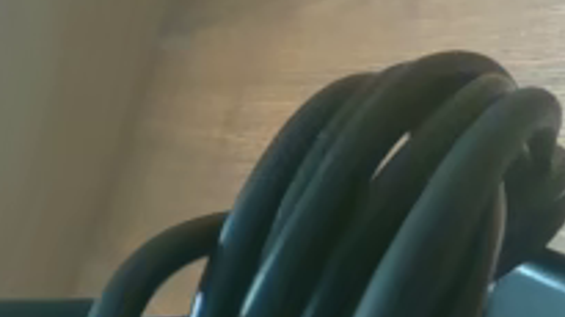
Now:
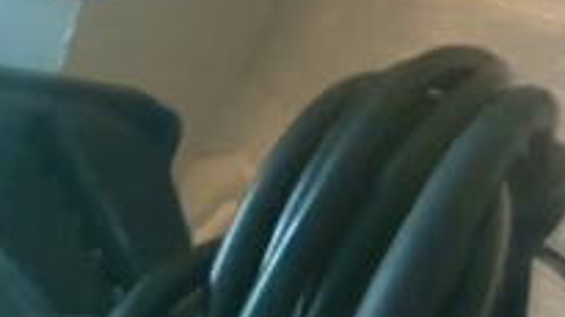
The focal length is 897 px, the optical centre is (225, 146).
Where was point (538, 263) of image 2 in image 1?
out of view
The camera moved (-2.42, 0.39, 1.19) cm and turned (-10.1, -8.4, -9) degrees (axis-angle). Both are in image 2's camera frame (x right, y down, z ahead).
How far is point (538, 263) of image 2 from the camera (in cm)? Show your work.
In image 1: out of view, so can't triangulate
Estimated depth ≈ 38.1 cm
